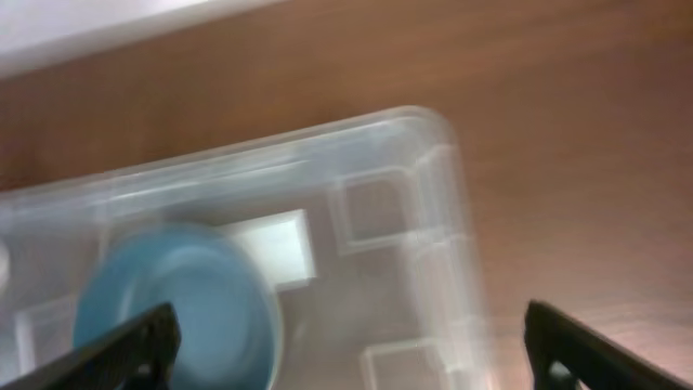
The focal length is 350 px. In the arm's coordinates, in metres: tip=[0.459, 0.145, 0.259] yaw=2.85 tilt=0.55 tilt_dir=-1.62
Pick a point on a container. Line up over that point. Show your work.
Container: at (330, 196)
Where the gripper would land: (381, 254)
Offset right in the image ≈ -0.053 m
Offset up in the image ≈ 0.059 m
Image right, in the arm's axes = (cos(yaw), sin(yaw)) = (cos(2.85), sin(2.85)) = (-0.958, 0.287)
Image up, in the arm's axes = (-sin(yaw), cos(yaw)) = (-0.287, -0.958)
Move = offset right · image right + offset up · image up = -0.053 · (-0.958, 0.287) + 0.059 · (-0.287, -0.958) = (0.034, -0.072) m
Goal = tip + move = (0.459, 0.145) + (0.034, -0.072) = (0.493, 0.073) m
Length of the move = √(0.034² + (-0.072)²) = 0.080 m
Lined up to begin with (within 0.02 m)? 0.080 ≥ 0.02, so no
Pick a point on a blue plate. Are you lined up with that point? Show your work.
Blue plate: at (174, 264)
Where the gripper would land: (381, 254)
Offset right in the image ≈ -0.213 m
Offset up in the image ≈ -0.014 m
Image right, in the arm's axes = (cos(yaw), sin(yaw)) = (cos(2.85), sin(2.85)) = (-0.958, 0.287)
Image up, in the arm's axes = (-sin(yaw), cos(yaw)) = (-0.287, -0.958)
Move = offset right · image right + offset up · image up = -0.213 · (-0.958, 0.287) + (-0.014) · (-0.287, -0.958) = (0.208, -0.048) m
Goal = tip + move = (0.459, 0.145) + (0.208, -0.048) = (0.667, 0.097) m
Length of the move = √(0.208² + (-0.048)²) = 0.213 m
Lined up (within 0.02 m)? 0.213 ≥ 0.02, so no
